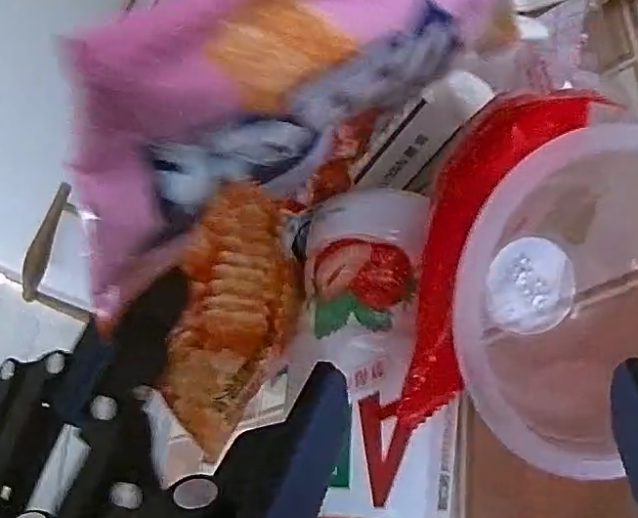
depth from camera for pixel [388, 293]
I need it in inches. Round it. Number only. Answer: 8
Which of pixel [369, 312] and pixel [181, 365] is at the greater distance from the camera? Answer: pixel [181, 365]
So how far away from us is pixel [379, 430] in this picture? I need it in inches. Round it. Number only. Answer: 7
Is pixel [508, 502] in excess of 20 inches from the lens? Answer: no
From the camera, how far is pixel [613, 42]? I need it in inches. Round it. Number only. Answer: 9
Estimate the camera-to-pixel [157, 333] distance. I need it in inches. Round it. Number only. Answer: 8
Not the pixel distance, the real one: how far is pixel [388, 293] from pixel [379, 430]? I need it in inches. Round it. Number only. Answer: 2
